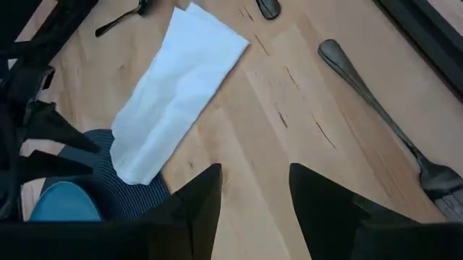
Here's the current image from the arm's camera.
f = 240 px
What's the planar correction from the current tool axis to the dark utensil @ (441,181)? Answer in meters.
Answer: right by 0.148 m / down by 0.042 m
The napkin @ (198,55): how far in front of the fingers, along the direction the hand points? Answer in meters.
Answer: 0.226 m
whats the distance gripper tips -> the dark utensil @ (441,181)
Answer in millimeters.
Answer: 164 mm
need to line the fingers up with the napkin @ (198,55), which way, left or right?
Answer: left
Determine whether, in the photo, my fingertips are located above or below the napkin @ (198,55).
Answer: below
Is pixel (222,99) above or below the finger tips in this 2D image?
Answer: above
